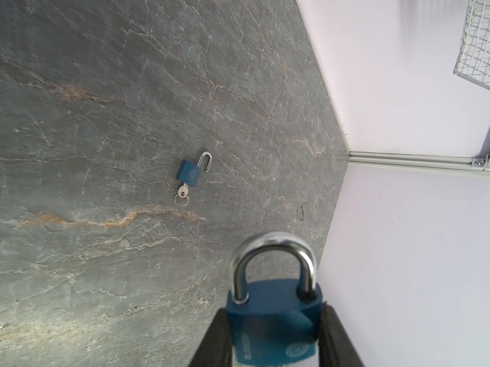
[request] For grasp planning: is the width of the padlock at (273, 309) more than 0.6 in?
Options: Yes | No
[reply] Yes
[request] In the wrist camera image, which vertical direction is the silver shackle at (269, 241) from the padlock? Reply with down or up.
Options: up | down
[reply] up
